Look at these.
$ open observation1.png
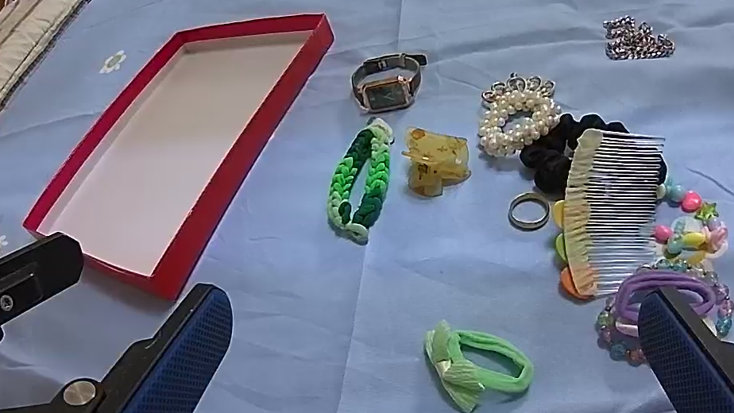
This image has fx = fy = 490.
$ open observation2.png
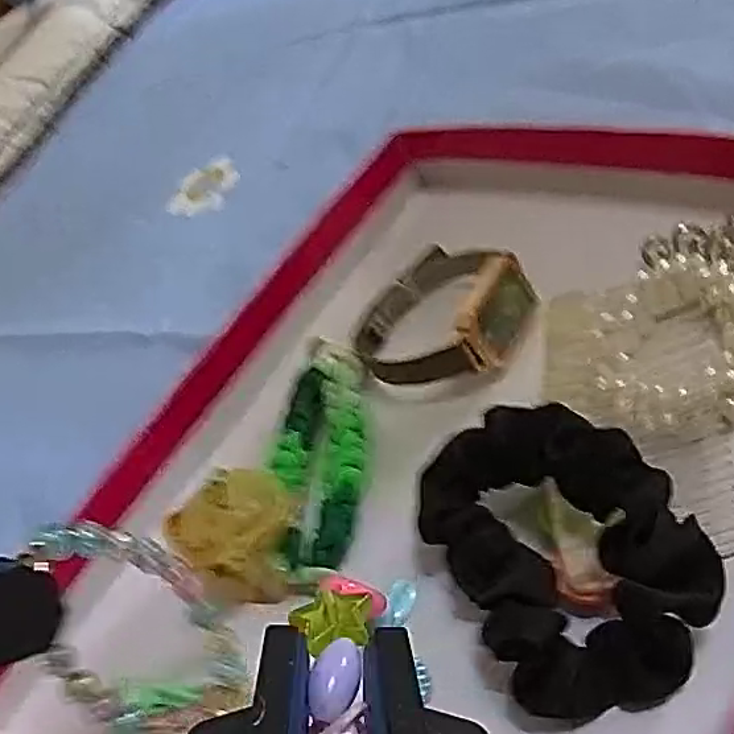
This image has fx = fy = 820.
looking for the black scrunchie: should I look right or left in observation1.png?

right

